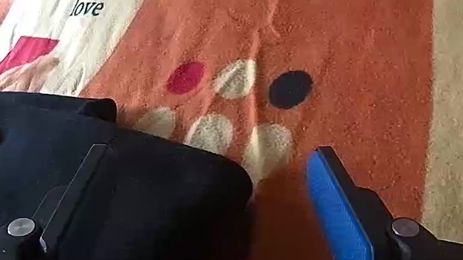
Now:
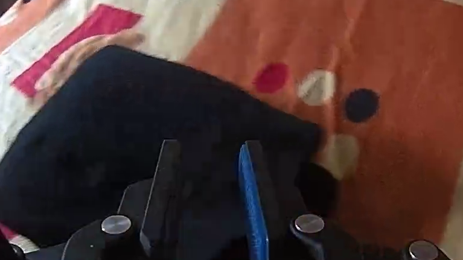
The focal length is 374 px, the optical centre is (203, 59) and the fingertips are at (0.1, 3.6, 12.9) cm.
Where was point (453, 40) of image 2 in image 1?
out of view
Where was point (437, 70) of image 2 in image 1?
[382, 34]
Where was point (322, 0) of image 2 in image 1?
out of view
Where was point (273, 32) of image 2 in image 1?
[186, 30]
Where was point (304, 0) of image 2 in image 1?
out of view
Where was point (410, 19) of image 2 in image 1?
out of view
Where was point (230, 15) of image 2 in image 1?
[142, 22]
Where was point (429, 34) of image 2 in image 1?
out of view
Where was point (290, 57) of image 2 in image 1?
[205, 53]
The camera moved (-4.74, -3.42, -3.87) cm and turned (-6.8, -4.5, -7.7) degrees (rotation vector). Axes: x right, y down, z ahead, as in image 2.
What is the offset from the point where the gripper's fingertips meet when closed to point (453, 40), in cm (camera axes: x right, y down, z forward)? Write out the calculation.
Match in image 1: out of view, so can't triangulate
Depth by eye: about 26.0 cm
Right of the camera: about 20.7 cm
Down from the camera: about -1.6 cm
From the fingertips = (right, down, depth) - fingertips = (20.7, -1.6, 26.0) - (0.1, 3.6, 12.9) = (20.6, -5.2, 13.1) cm
Between the fingers? no
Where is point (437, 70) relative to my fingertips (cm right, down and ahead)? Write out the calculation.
Match in image 1: (382, 34)
Lens distortion: significant, but it mostly cancels in the depth
Without the rotation = (382, 34) rotated by (6.8, 4.5, 7.7) degrees = (427, 15)
Disparity in y = 15 - 70 = -55 px
Pixels from centre = 15 - 59 = -44 px
Depth = (focal length * move down - pixels from centre * move ahead) / disparity = (374 * (-3.42) - (-44) * (-3.87)) / (-55) = (-1279.08 - 170.28) / (-55) = -1449.36 / (-55) = 26.4 cm
Right of the camera: about 19.2 cm
Down from the camera: about 0.9 cm
From the fingertips = (right, down, depth) - fingertips = (19.2, 0.9, 26.4) - (0.1, 3.6, 12.9) = (19.1, -2.7, 13.5) cm
Between the fingers? no
